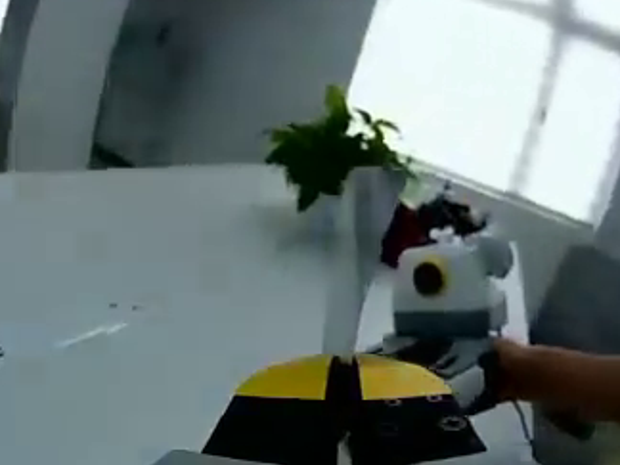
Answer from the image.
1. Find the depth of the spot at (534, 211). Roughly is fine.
roughly 7ft
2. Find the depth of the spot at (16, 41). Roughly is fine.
roughly 6ft
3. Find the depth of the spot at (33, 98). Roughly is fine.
roughly 7ft
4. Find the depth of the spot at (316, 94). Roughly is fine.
roughly 8ft
